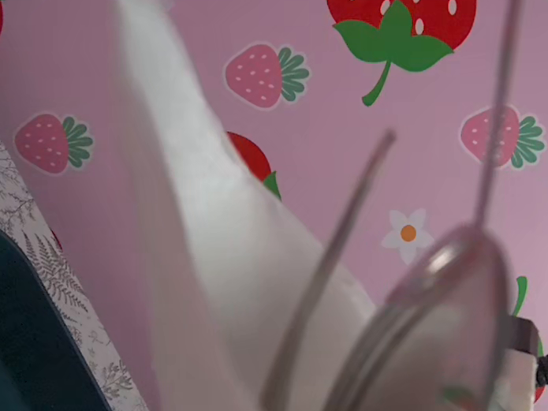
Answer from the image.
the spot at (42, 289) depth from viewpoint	47 cm
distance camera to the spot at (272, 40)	67 cm
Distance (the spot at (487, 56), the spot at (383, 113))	13 cm
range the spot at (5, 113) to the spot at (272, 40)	33 cm
